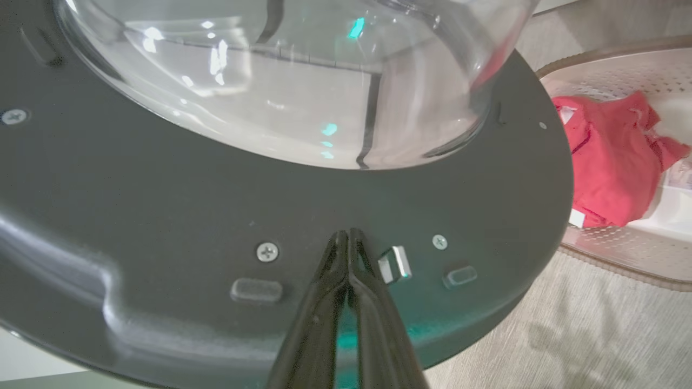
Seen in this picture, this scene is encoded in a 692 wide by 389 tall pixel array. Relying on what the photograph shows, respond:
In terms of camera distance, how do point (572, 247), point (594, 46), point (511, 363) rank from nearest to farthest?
1. point (572, 247)
2. point (594, 46)
3. point (511, 363)

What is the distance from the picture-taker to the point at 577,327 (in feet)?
1.448

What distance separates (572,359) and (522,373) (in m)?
0.120

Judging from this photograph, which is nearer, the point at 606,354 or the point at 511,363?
the point at 606,354

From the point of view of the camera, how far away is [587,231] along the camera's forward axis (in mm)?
356

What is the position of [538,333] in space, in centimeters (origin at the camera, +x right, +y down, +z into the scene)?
(37.8, 27.1, 50.2)

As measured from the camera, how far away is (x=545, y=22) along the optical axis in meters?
0.498

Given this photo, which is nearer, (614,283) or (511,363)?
(614,283)

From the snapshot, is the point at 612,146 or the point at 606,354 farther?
the point at 606,354

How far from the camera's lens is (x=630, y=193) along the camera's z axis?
321mm

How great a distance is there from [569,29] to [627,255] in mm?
413

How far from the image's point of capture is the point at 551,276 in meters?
0.482

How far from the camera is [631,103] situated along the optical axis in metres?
0.354

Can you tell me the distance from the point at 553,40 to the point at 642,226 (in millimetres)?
364

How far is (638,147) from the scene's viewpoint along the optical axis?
0.334 m

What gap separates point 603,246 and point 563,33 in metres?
0.402

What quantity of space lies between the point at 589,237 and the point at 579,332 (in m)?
0.219

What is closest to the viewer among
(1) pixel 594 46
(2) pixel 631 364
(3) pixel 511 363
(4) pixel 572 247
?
(4) pixel 572 247

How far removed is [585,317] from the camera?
43.1 cm

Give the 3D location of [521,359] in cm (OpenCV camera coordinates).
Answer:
(36.5, 34.1, 53.3)

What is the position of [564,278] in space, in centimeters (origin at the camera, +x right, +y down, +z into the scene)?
(39.4, 15.1, 46.2)

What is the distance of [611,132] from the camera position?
33.0cm

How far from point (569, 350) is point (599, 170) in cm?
34.1
